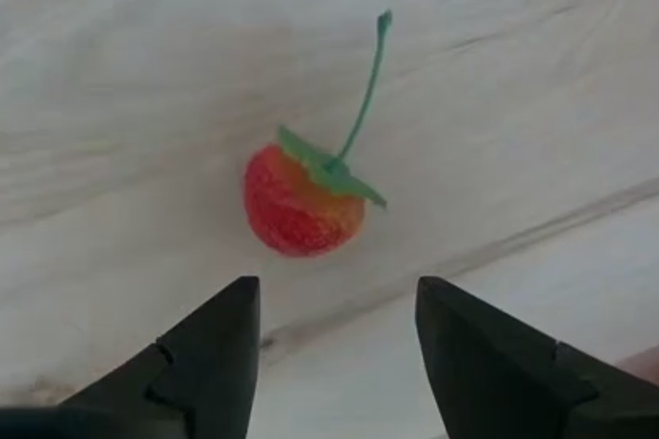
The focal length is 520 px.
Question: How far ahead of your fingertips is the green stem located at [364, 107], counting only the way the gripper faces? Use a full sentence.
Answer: Along the tool axis, the green stem located at [364, 107] sits beyond the tool tip by 2.3 cm.

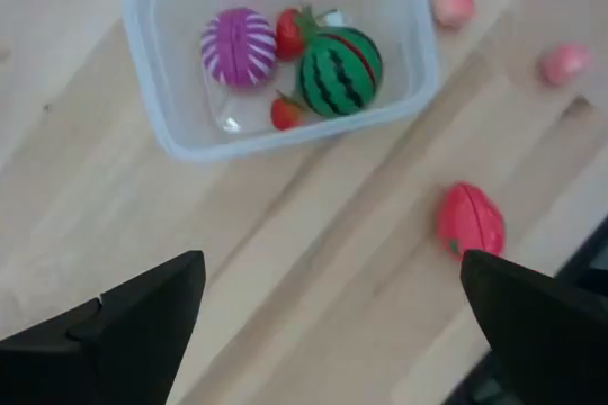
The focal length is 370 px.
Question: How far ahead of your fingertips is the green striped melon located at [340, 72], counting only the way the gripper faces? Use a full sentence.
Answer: Along the tool axis, the green striped melon located at [340, 72] sits beyond the tool tip by 16.4 cm.

